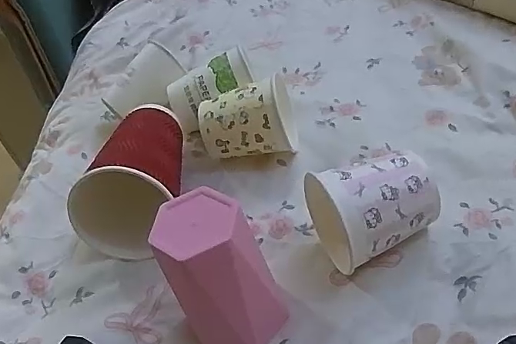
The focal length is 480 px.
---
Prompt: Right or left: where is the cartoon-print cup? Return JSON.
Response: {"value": "right"}

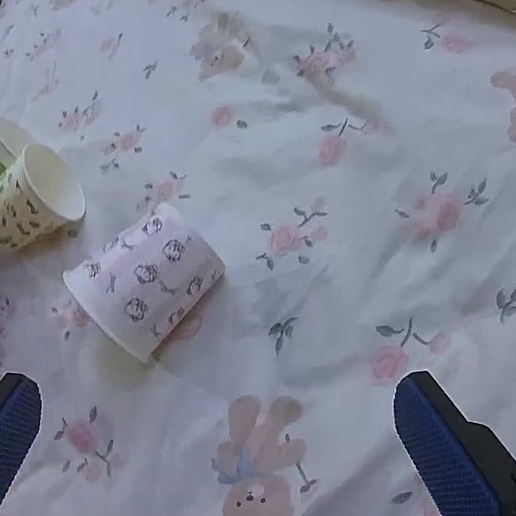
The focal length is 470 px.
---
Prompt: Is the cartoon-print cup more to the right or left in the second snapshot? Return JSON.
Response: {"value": "left"}

